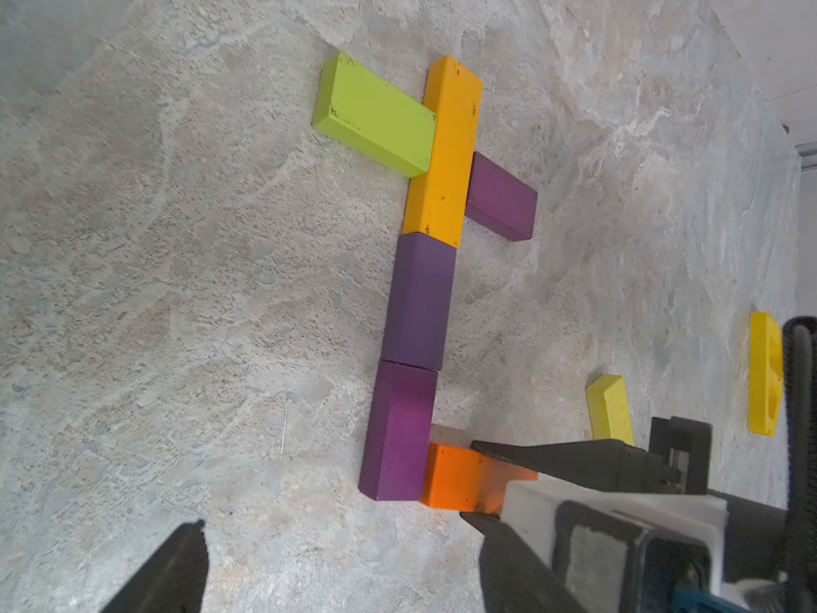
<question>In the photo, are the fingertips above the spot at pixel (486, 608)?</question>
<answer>Yes.</answer>
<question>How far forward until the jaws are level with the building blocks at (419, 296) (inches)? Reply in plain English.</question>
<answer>The remaining forward travel before the fingers are even with the building blocks at (419, 296) is 5.0 in.</answer>
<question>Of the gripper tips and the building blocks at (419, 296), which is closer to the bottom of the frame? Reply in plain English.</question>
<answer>The gripper tips are nearer the bottom of the frame than the building blocks at (419, 296).</answer>
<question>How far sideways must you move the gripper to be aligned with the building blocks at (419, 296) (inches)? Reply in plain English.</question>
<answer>Centering the tool tip on the building blocks at (419, 296) calls for a sideways translation of 1.4 in right.</answer>
